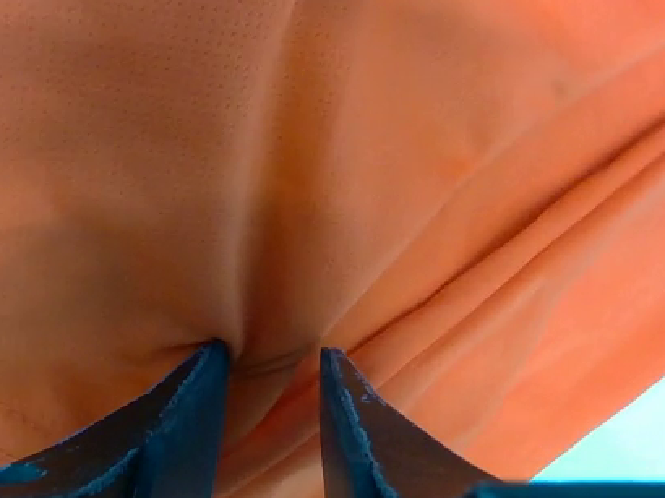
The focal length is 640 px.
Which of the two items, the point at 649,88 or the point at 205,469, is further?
the point at 649,88

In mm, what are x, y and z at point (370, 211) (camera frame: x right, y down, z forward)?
(8, -8, 140)

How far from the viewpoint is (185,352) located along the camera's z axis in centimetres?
13.5

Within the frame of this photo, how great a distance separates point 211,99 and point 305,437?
3.31 inches

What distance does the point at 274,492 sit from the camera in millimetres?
157

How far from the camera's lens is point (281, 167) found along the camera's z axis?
129mm

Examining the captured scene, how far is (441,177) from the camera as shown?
149 mm

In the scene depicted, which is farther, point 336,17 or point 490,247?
point 490,247

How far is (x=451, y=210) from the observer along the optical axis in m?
0.156

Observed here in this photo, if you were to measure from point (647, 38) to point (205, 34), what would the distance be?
0.358ft

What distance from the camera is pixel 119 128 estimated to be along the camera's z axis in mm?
111

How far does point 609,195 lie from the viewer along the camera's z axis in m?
0.181

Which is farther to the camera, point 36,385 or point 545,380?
point 545,380

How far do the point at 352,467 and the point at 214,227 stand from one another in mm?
61

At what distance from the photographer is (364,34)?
127mm

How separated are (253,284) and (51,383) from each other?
0.152ft

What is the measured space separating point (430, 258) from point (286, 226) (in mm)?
42

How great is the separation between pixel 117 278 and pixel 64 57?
1.67 inches

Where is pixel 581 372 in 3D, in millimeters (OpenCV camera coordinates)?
(84, 42, 217)

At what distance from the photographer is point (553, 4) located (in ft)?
0.468

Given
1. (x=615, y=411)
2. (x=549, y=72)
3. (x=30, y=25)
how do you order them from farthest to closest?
(x=615, y=411)
(x=549, y=72)
(x=30, y=25)

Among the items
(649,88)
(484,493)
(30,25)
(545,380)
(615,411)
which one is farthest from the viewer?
(615,411)

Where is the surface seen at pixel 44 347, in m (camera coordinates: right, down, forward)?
(-0.057, 0.020, 0.121)
